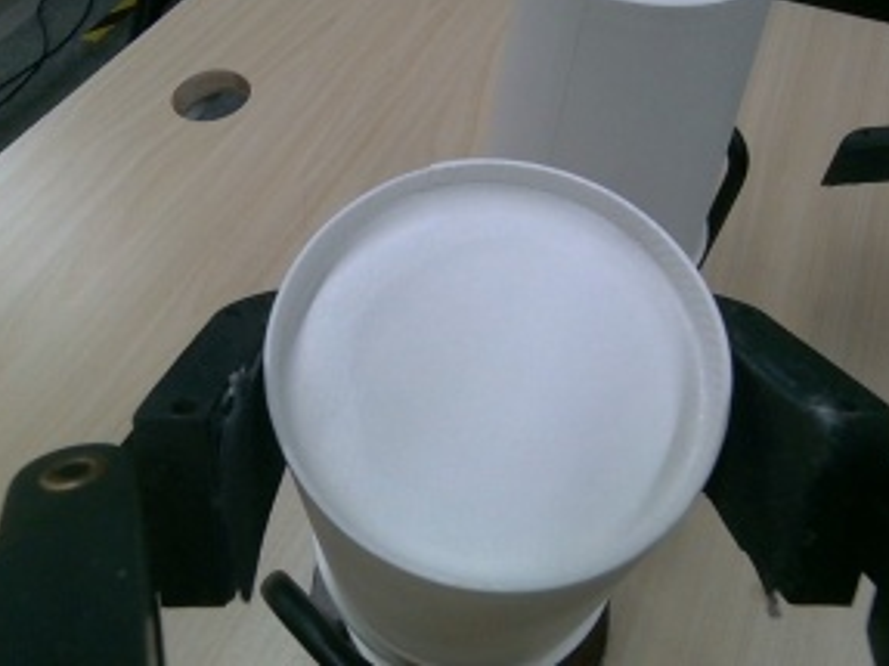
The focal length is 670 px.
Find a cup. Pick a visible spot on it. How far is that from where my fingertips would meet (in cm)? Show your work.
Where the fingertips would meet: at (476, 339), depth ≈ 11.4 cm
Cup: at (497, 376), depth ≈ 8.1 cm
Ahead = object depth - fingertip depth = 8.1 - 11.4 = -3.3 cm
Right of the fingertips ≈ 0.0 cm
Down from the fingertips ≈ 0.2 cm
Total distance = √(ahead² + right² + down²) = √((-3.3)² + 0.0² + 0.2²) = 3.3 cm
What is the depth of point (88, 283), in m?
0.34
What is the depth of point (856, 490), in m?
0.07
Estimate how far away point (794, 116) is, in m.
0.40
